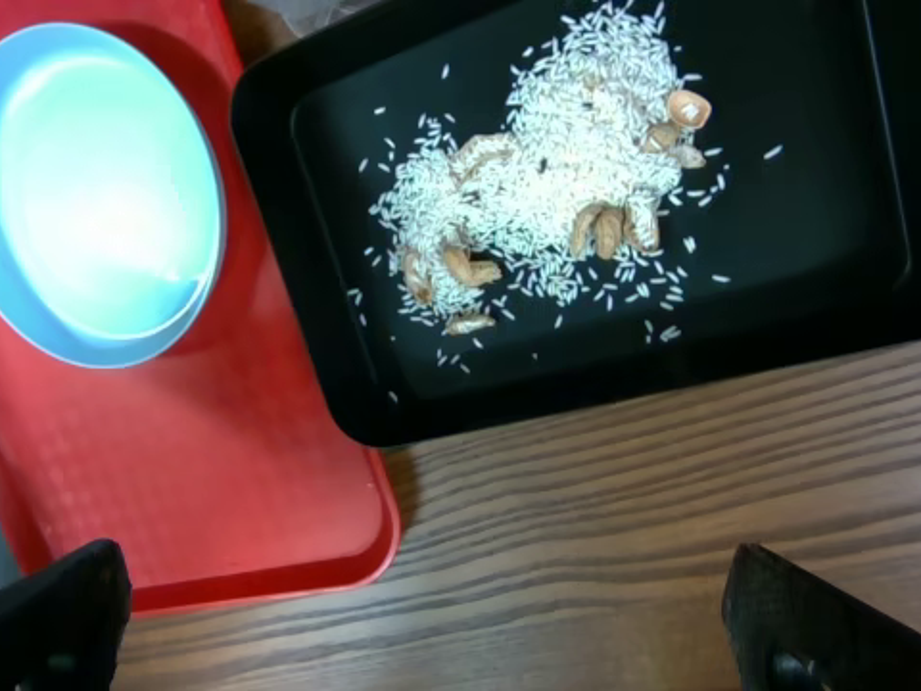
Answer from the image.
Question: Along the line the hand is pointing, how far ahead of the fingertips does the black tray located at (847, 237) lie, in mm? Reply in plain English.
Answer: About 183 mm.

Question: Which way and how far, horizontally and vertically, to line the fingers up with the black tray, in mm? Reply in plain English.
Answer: Move 175 mm right and 5 mm up to align with the black tray.

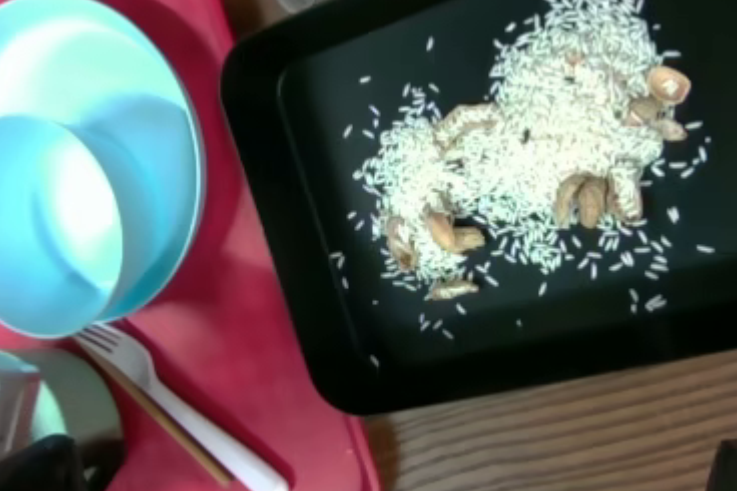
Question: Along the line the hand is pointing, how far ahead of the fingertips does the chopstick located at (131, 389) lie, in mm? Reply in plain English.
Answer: About 245 mm.

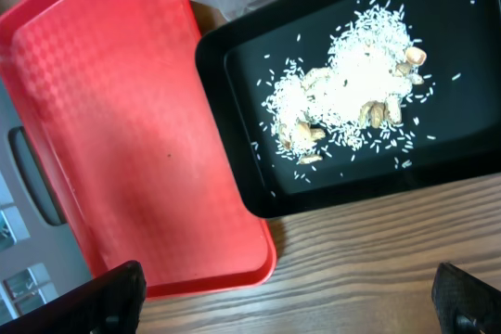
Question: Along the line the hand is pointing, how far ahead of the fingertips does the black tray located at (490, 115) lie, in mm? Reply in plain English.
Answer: About 183 mm.

